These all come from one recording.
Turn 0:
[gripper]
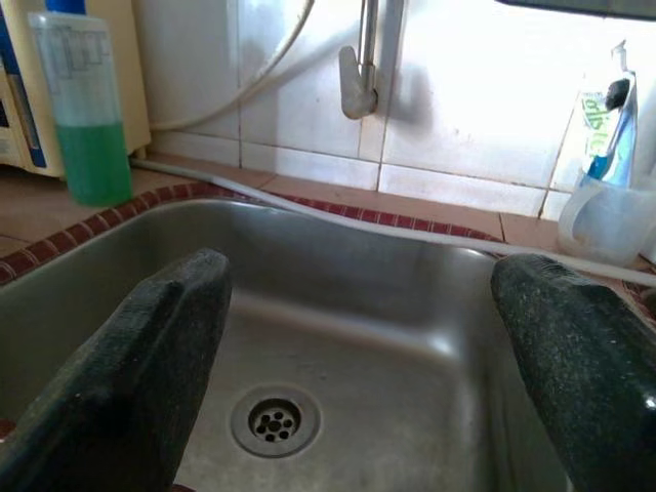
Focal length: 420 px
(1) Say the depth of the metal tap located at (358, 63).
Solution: 16.5 inches
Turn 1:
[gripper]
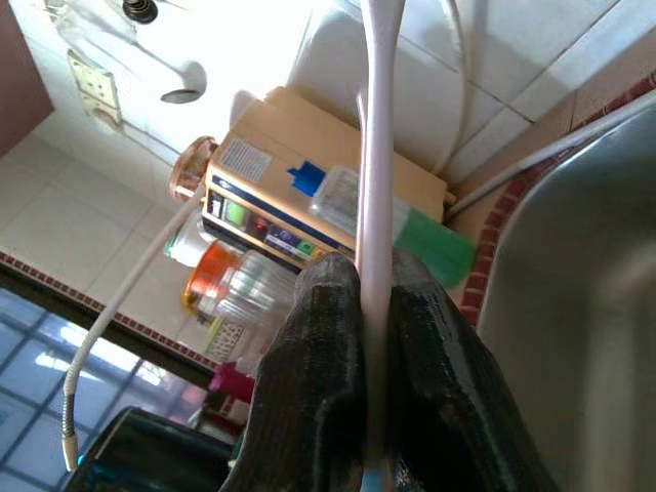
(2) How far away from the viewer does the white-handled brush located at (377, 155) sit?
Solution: 3.1 inches
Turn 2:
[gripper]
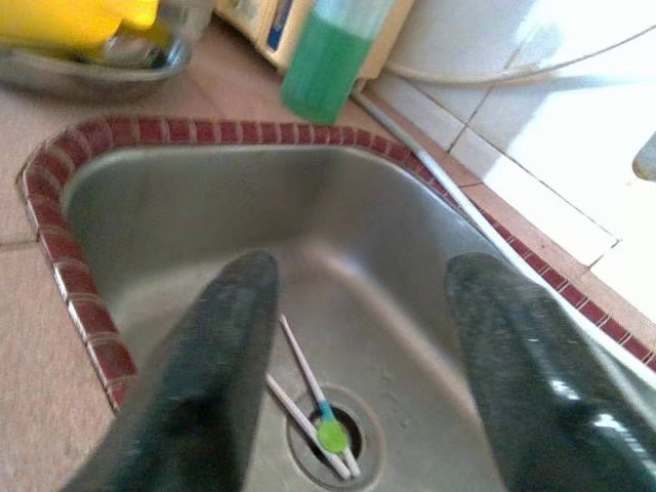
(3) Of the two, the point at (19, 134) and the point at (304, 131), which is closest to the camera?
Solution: the point at (19, 134)
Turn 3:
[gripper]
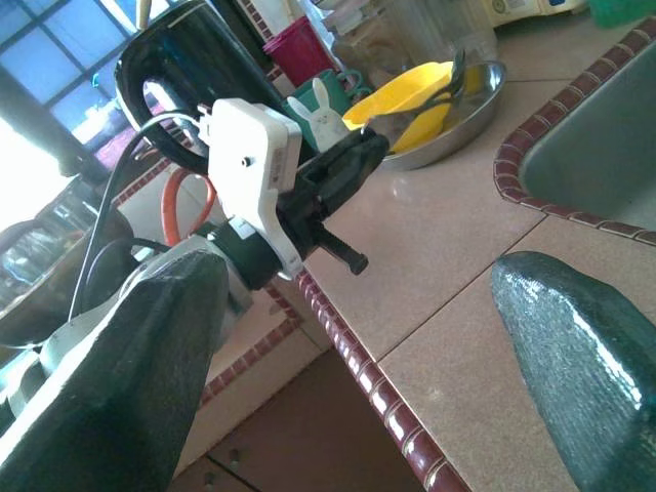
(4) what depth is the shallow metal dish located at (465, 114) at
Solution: 14.6 inches
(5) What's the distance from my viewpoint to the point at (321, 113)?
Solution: 20.0 inches
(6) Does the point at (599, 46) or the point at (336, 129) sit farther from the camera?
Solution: the point at (336, 129)
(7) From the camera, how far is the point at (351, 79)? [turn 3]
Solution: 20.5 inches
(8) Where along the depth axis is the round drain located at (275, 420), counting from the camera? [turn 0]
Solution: 15.4 inches
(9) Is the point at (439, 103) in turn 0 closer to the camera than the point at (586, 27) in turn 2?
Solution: nope
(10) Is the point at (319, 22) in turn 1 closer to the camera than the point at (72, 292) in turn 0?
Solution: nope
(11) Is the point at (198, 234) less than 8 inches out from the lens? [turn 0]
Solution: nope
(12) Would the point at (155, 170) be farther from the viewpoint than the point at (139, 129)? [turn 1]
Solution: yep
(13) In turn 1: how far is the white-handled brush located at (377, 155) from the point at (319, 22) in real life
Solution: 16.2 inches
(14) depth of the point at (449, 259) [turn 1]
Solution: 15.5 inches
